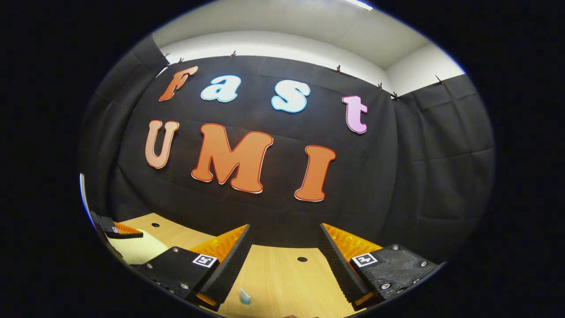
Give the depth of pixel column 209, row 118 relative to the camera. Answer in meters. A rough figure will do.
Approximately 0.60 meters.

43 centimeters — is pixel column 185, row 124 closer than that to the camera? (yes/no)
no

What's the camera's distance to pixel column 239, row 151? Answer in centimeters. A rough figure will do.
Close to 60 centimeters.

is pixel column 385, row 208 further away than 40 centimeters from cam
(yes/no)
yes

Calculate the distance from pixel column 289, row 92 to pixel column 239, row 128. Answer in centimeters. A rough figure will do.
Looks like 33 centimeters.

